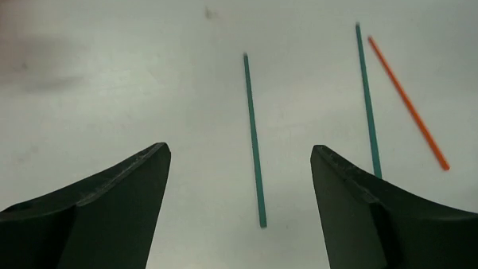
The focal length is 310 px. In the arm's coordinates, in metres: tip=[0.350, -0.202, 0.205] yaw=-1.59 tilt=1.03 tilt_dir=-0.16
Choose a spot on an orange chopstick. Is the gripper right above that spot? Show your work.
Orange chopstick: pixel (439, 155)
Where the gripper would land: (208, 152)
Error right in the image ≈ 0.277 m
Error up in the image ≈ -0.004 m
Image right, in the arm's axes = (cos(yaw), sin(yaw)) = (cos(-1.59), sin(-1.59)) = (-0.019, -1.000)
Image up, in the arm's axes = (-sin(yaw), cos(yaw)) = (1.000, -0.019)
Move = error right * image right + error up * image up = 0.277 * (-0.019, -1.000) + (-0.004) * (1.000, -0.019) = (-0.009, -0.277) m
New position = tip + move = (0.350, -0.202) + (-0.009, -0.277) = (0.341, -0.479) m
Distance to move = sqrt((-0.009)^2 + (-0.277)^2) = 0.277 m
Lined up (within 0.02 m)? 0.277 >= 0.02, so no
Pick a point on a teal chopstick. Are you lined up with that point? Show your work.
Teal chopstick: pixel (375, 155)
Where the gripper would land: (208, 152)
Error right in the image ≈ 0.192 m
Error up in the image ≈ -0.003 m
Image right, in the arm's axes = (cos(yaw), sin(yaw)) = (cos(-1.59), sin(-1.59)) = (-0.019, -1.000)
Image up, in the arm's axes = (-sin(yaw), cos(yaw)) = (1.000, -0.019)
Move = error right * image right + error up * image up = 0.192 * (-0.019, -1.000) + (-0.003) * (1.000, -0.019) = (-0.007, -0.192) m
New position = tip + move = (0.350, -0.202) + (-0.007, -0.192) = (0.343, -0.394) m
Distance to move = sqrt((-0.007)^2 + (-0.192)^2) = 0.192 m
Lined up (within 0.02 m)? 0.192 >= 0.02, so no
